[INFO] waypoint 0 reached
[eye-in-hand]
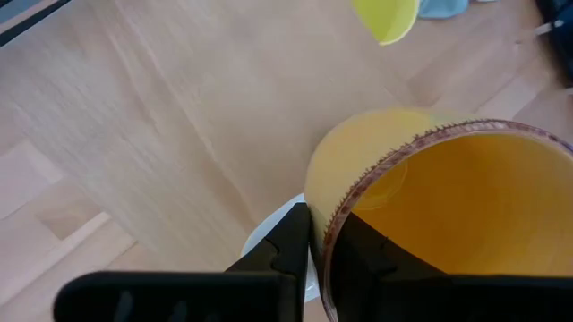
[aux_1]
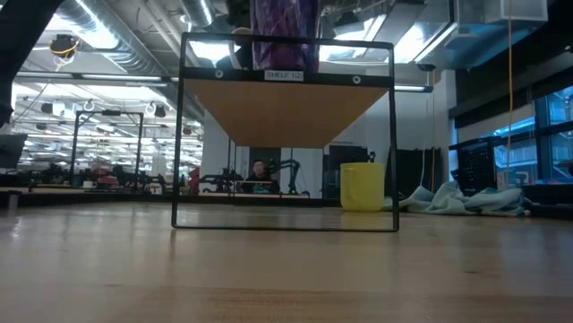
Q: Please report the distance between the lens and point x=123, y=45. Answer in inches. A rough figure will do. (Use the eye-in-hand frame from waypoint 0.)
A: Around 6 inches.
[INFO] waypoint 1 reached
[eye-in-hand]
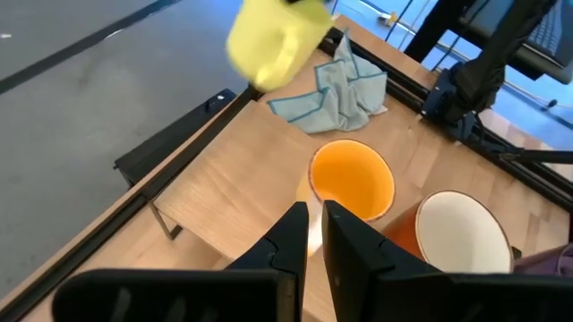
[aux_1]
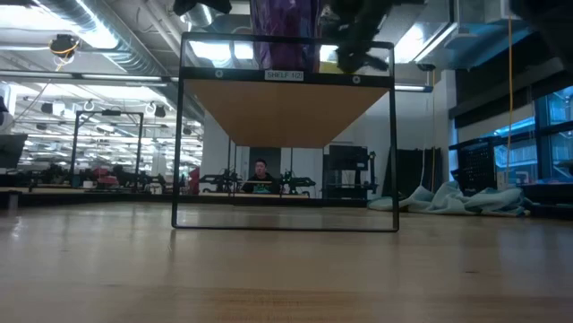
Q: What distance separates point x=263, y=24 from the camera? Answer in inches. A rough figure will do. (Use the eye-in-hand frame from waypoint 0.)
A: Around 7 inches.
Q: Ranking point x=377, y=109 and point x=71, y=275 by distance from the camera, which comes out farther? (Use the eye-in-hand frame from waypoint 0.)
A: Point x=71, y=275.
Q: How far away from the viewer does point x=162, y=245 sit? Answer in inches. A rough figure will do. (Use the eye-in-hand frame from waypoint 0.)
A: Around 7 inches.
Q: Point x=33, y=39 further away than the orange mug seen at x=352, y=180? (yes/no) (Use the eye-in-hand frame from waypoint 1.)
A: Yes.
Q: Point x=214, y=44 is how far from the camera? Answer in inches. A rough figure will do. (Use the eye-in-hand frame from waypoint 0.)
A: Around 7 inches.
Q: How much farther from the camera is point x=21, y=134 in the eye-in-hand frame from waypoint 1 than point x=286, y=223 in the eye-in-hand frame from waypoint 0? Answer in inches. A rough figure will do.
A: 49 inches.
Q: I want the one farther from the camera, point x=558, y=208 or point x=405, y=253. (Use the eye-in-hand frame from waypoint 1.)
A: Point x=558, y=208.
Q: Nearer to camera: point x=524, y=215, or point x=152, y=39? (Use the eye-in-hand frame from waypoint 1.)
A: Point x=524, y=215.
